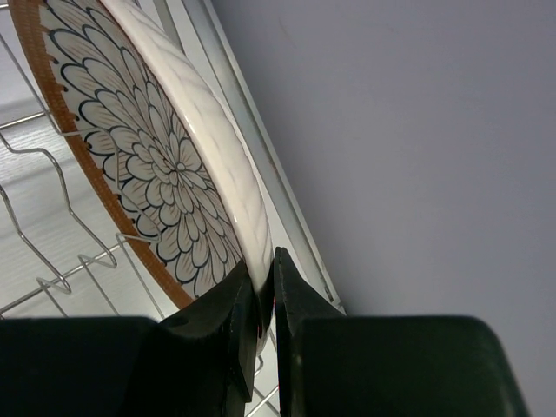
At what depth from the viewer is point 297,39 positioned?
386 mm

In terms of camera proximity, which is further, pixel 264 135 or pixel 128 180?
pixel 264 135

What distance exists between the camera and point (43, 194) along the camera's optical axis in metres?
0.316

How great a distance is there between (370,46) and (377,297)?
34.2 cm

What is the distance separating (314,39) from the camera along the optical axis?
37.1 cm

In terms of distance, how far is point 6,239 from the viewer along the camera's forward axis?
299 millimetres

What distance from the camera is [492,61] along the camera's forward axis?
0.269 meters

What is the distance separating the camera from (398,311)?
0.491 meters

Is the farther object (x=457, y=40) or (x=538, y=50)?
(x=457, y=40)

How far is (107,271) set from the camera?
1.140 feet

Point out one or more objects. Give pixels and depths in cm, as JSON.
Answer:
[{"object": "round brown-rimmed petal-patterned plate", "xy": [148, 165], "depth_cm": 20.9}]

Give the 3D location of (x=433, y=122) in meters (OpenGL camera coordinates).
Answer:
(0.146, 0.085, -0.326)

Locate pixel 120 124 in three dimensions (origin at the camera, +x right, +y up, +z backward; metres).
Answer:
(-0.093, 0.050, -0.198)

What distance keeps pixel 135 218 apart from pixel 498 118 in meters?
0.297

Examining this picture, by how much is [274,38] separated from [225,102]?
99mm

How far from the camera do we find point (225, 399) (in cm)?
6.3

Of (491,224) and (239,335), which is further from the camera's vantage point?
(491,224)

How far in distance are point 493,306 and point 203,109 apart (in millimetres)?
403
